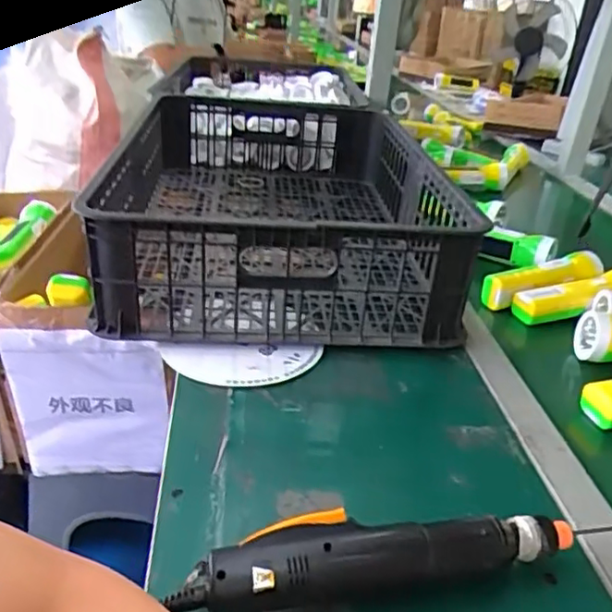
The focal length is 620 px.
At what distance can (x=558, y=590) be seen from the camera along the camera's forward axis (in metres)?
0.41

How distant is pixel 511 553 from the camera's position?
1.333ft

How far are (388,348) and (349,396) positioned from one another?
93mm

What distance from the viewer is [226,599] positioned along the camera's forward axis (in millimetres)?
357

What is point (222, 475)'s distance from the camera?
18.57 inches

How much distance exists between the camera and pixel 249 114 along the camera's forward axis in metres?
1.04

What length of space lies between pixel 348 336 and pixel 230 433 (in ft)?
0.61

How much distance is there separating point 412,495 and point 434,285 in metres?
0.25

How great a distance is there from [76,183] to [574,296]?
0.87m

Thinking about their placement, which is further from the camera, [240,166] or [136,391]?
[240,166]

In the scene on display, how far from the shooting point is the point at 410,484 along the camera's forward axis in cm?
48.3

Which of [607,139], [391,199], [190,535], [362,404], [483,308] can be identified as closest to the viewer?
[190,535]

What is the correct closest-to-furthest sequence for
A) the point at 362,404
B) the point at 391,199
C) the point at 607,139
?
1. the point at 362,404
2. the point at 391,199
3. the point at 607,139

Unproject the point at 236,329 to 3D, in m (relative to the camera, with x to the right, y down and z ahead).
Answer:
(-0.071, 0.024, 0.628)

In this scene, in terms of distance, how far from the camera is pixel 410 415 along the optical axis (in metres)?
0.56

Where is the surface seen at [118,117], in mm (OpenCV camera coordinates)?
(-334, -335, 1104)

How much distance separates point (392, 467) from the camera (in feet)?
1.61

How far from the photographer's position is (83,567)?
0.32 meters

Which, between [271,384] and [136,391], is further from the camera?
[136,391]

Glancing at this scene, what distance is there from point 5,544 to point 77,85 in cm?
99.3

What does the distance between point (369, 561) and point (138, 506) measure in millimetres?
511

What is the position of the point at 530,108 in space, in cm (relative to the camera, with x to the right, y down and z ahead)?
(51.9, -45.6, 143.4)

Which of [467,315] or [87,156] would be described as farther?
[87,156]
